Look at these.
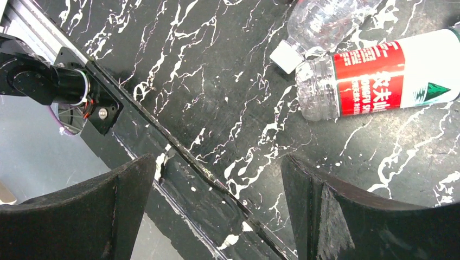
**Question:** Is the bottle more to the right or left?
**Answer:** right

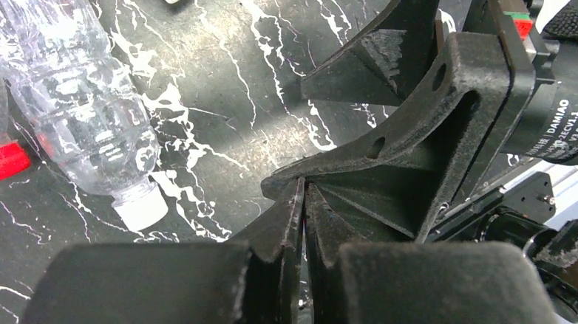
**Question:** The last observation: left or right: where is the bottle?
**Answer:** left

